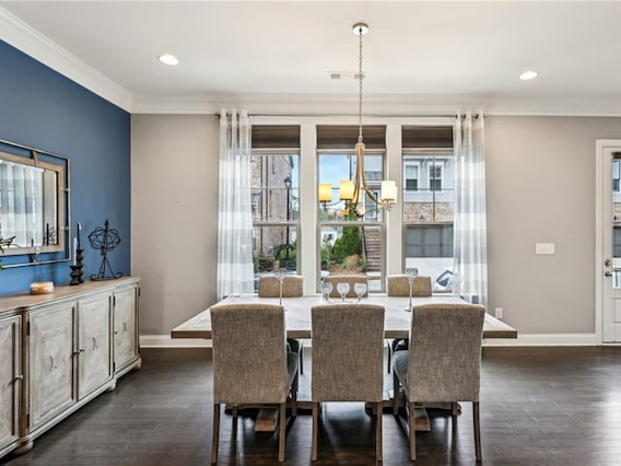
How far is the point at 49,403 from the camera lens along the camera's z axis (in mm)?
2480

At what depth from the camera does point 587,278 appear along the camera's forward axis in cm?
419

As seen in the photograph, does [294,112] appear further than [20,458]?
Yes

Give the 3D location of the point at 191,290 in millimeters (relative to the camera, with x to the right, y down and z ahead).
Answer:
(-1333, 647, 4281)

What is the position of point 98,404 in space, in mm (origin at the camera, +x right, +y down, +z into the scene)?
(-1619, 1312, 2934)

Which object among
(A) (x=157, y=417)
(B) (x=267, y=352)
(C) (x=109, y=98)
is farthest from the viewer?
(C) (x=109, y=98)

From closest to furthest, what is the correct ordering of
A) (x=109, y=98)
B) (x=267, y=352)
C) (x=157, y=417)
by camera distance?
1. (x=267, y=352)
2. (x=157, y=417)
3. (x=109, y=98)

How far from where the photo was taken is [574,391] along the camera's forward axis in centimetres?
303

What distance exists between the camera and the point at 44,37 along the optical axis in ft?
9.72

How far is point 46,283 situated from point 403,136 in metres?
3.65

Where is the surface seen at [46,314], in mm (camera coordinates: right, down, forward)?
(-1674, 517, 2441)

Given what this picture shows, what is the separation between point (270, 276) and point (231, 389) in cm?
137

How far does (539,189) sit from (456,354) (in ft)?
9.87

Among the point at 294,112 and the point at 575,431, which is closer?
the point at 575,431

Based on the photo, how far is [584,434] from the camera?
7.84 ft

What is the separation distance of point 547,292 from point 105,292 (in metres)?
4.50

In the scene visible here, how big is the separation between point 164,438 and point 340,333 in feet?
4.54

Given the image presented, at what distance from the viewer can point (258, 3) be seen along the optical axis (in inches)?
98.1

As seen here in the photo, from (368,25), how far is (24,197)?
2827mm

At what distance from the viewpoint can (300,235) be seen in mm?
4350

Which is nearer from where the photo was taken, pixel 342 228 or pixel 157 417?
pixel 157 417

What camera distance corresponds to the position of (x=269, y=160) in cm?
438

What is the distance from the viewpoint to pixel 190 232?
14.1 feet
